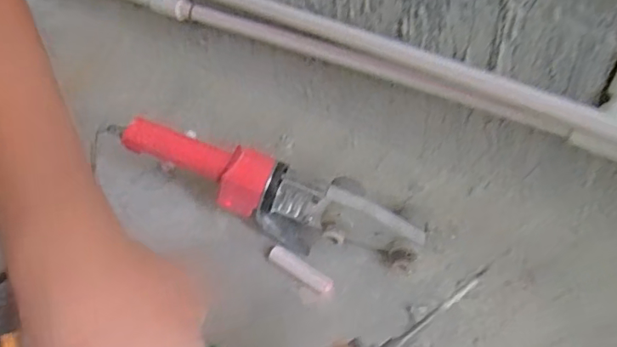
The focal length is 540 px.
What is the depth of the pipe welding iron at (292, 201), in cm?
59.3
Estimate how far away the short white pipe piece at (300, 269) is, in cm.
59.7
